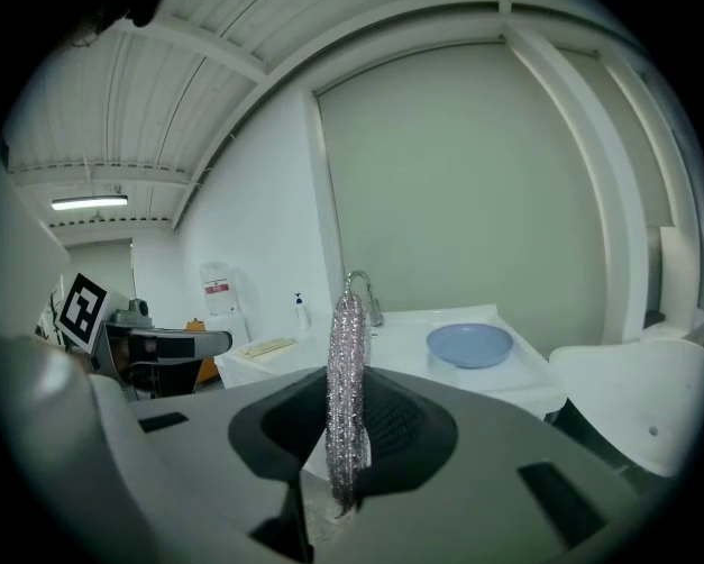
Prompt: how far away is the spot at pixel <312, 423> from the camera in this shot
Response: 8 centimeters

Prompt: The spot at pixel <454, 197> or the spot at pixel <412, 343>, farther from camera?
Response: The spot at pixel <454, 197>

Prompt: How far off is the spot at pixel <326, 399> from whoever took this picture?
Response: 9 centimeters

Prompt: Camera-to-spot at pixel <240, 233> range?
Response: 125 centimeters

